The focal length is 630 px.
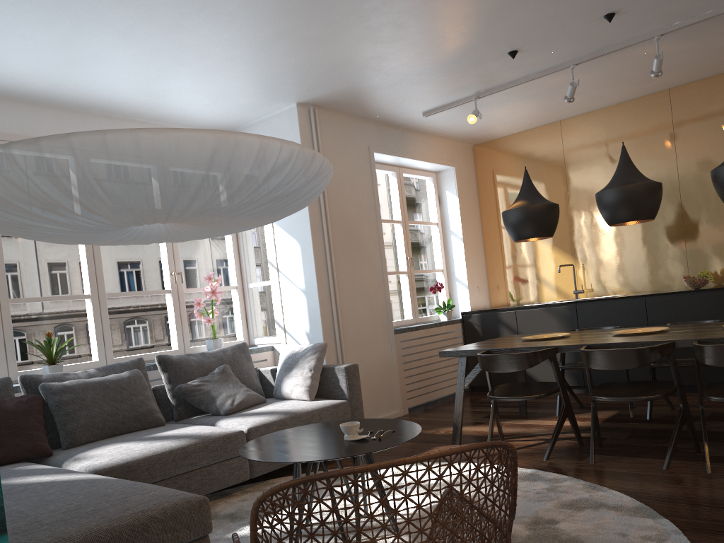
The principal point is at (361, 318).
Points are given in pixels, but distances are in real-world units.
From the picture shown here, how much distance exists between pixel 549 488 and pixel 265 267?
56130 millimetres

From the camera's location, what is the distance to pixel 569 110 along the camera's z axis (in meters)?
6.28

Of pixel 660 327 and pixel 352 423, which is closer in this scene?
pixel 352 423

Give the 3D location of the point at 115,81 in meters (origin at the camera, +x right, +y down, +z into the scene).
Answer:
(-1.69, -1.63, 4.30)

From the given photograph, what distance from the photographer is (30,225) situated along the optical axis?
7.13 ft

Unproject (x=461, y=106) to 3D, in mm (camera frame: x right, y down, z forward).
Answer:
(912, -1947, 5739)

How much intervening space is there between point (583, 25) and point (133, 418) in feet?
12.9

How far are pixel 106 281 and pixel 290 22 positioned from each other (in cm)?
5109

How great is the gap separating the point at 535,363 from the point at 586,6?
2277mm

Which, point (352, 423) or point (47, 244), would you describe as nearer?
point (352, 423)

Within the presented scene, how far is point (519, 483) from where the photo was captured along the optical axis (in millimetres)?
3384

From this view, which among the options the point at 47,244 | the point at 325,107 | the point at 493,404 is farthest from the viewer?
the point at 47,244

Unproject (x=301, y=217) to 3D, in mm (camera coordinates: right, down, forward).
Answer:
(-504, -844, 5217)

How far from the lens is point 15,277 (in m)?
48.6

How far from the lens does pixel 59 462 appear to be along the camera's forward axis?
132 inches

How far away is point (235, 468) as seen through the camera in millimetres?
3697

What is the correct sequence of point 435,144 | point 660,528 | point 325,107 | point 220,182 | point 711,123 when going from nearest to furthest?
1. point 220,182
2. point 660,528
3. point 325,107
4. point 711,123
5. point 435,144

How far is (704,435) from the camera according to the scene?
3.37m

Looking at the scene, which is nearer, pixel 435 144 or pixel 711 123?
pixel 711 123

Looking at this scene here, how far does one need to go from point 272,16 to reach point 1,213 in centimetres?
219

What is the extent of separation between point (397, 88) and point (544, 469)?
10.5ft

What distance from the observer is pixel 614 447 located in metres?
3.93

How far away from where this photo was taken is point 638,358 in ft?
11.1
